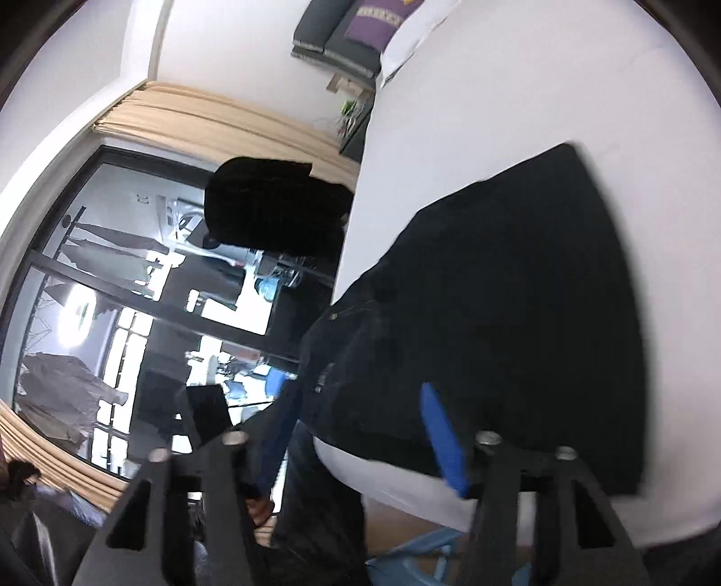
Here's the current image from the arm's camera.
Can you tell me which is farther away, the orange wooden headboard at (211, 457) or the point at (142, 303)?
Orange wooden headboard not found.
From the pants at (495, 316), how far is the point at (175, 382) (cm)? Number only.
252.5
